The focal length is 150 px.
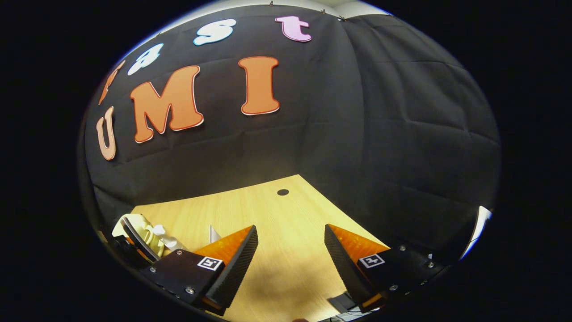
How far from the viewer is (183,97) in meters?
0.377

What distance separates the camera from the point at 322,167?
0.772 meters

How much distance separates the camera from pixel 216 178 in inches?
23.72

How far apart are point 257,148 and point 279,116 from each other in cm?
19.0

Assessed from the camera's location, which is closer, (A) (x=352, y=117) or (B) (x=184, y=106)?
(B) (x=184, y=106)

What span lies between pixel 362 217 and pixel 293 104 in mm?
839

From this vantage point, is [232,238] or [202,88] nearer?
[232,238]

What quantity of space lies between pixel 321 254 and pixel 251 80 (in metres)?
0.708

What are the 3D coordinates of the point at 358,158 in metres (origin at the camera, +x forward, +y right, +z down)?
(0.676, 0.375, -0.036)

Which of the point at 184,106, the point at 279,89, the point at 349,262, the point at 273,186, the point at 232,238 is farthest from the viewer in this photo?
the point at 273,186

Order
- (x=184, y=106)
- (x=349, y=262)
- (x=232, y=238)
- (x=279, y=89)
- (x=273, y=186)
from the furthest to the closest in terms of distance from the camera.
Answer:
(x=273, y=186)
(x=279, y=89)
(x=184, y=106)
(x=232, y=238)
(x=349, y=262)

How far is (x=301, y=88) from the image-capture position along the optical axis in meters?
0.579

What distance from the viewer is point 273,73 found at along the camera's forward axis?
19.37 inches

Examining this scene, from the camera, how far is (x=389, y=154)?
545 millimetres

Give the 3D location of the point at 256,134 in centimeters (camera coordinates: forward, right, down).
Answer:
(59.4, -13.0, -14.8)

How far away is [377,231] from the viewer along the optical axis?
669 mm

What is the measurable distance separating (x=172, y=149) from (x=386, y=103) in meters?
0.952

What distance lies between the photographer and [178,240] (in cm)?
32.8

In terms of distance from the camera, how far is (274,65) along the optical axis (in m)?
0.473

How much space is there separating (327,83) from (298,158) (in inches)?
18.65

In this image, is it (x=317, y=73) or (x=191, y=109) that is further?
(x=317, y=73)

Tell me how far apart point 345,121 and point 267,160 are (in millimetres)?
439

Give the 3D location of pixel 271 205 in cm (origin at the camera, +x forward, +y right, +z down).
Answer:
(53.7, -6.0, 17.9)
